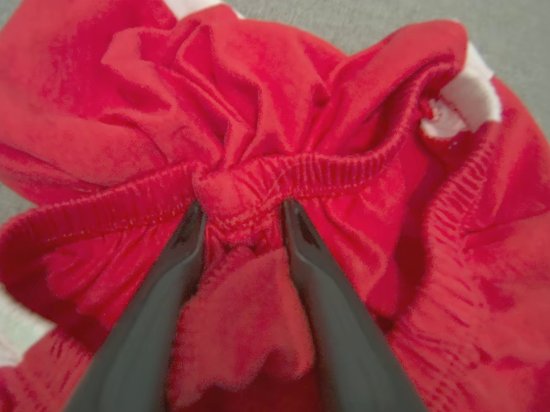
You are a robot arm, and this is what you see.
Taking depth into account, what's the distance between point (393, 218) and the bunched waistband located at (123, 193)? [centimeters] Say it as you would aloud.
nine centimetres

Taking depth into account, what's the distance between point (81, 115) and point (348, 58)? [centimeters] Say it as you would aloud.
ten centimetres

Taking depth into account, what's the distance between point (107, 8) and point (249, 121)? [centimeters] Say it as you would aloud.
seven centimetres

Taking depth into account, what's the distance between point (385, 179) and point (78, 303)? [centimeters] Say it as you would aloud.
eleven centimetres

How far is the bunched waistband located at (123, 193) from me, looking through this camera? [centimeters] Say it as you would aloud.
nine centimetres

